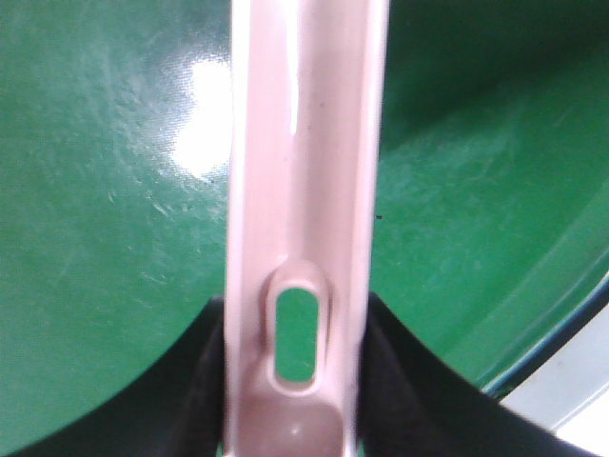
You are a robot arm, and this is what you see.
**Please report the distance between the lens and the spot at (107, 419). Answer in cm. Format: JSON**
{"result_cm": 6.9}

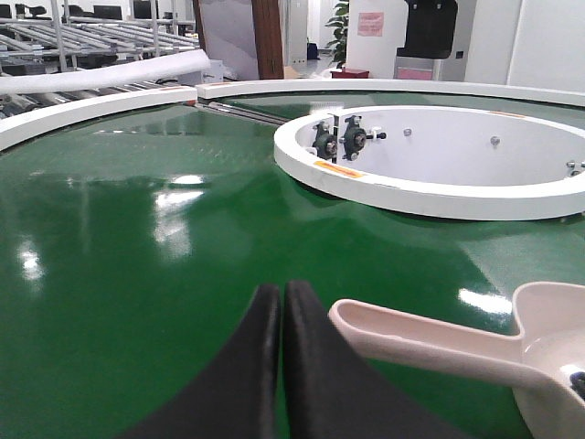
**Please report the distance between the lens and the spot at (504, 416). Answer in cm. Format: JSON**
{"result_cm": 29.3}

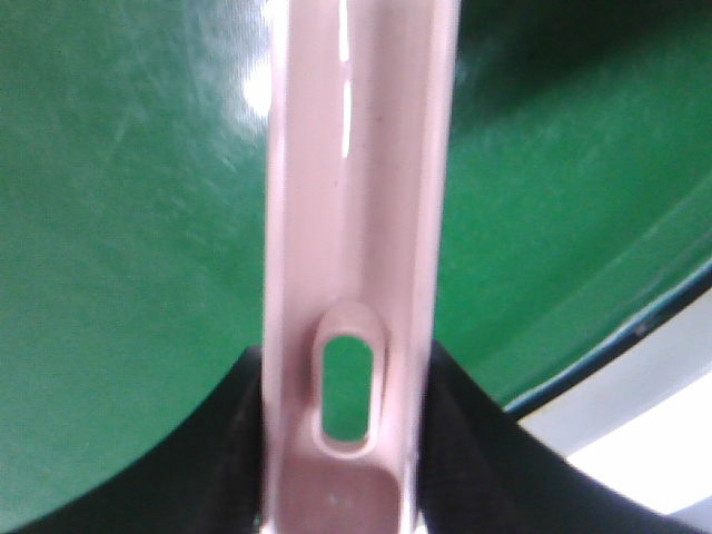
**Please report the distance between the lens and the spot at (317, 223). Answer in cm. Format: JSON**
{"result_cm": 10.8}

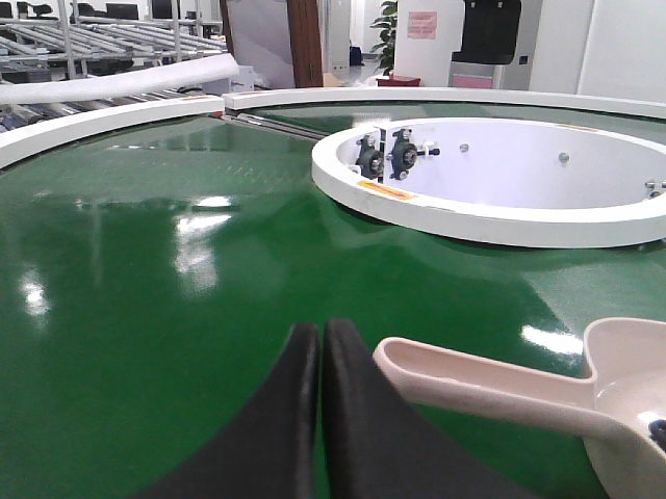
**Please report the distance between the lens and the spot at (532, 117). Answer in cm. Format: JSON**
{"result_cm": 136.2}

